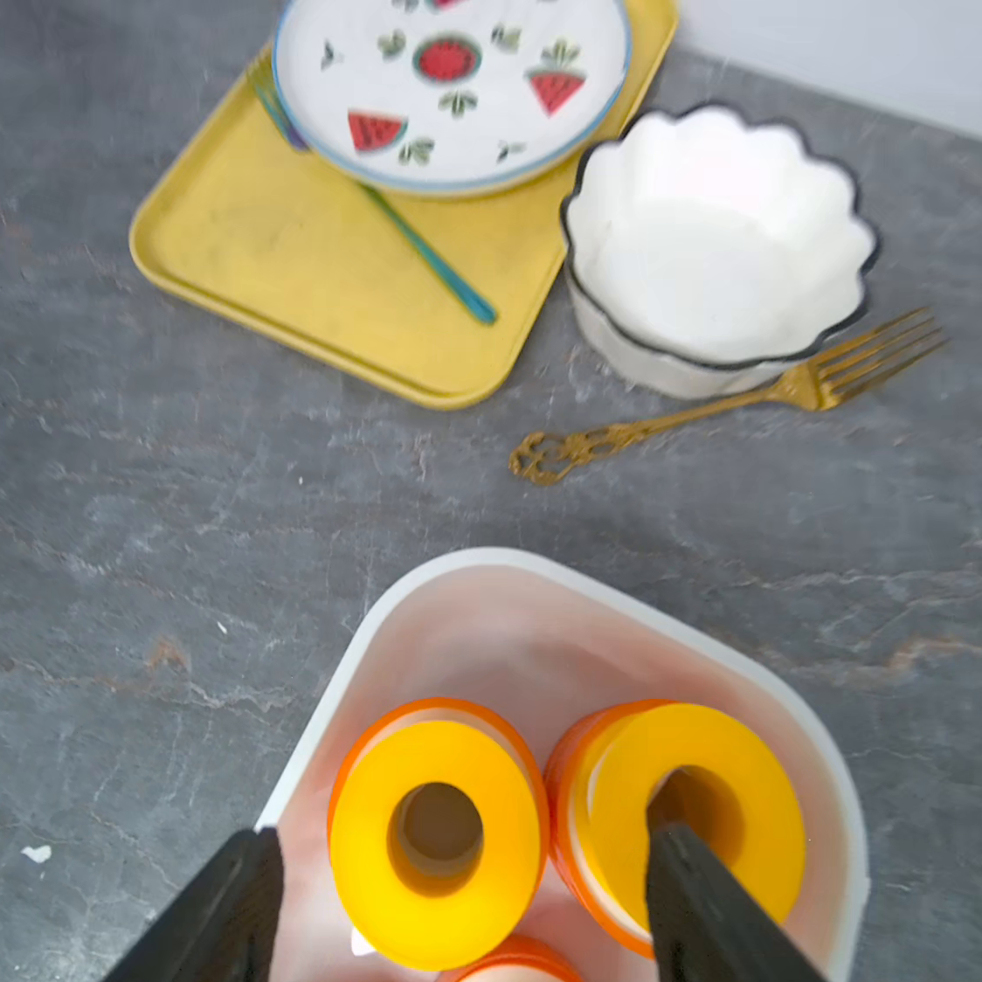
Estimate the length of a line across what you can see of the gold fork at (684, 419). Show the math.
True size ≈ 22.7 cm
Edge pixels: (514, 474), (944, 337)
Apparent size = √((944 − 514)² + (474 − 337)²) = 451 px
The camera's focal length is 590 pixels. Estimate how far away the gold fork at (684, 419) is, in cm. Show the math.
Depth = focal length × true size ÷ apparent size = 590 × 22.7 ÷ 451 = 29.7 cm
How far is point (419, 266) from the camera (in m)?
0.314
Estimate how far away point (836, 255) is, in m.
0.268
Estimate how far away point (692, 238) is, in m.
0.303
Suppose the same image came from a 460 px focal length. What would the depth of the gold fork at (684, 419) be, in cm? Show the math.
Depth = focal length × true size ÷ apparent size = 460 × 22.7 ÷ 451 = 23.2 cm
